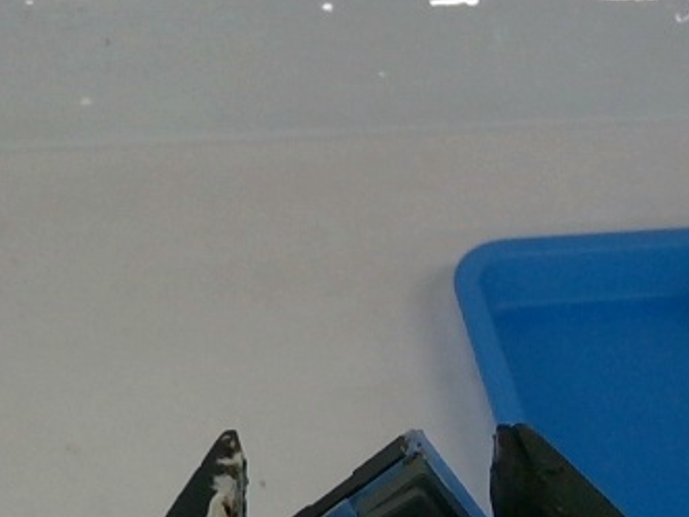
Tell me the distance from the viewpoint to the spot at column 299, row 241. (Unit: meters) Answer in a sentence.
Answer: The z-distance from the camera to the spot at column 299, row 241 is 0.501 meters.
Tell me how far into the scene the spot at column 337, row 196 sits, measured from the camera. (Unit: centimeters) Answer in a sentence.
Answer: Relative to the camera, the spot at column 337, row 196 sits at a depth of 53.5 centimeters.
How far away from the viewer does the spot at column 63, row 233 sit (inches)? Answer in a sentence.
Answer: From where the picture was taken, the spot at column 63, row 233 is about 19.7 inches away.
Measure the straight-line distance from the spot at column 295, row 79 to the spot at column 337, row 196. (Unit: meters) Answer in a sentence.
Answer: The 3D distance between the spot at column 295, row 79 and the spot at column 337, row 196 comes to 0.100 meters.
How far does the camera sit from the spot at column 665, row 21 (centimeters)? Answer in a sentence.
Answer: The distance between the lens and the spot at column 665, row 21 is 60.7 centimeters.
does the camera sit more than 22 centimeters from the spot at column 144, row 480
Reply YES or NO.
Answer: YES
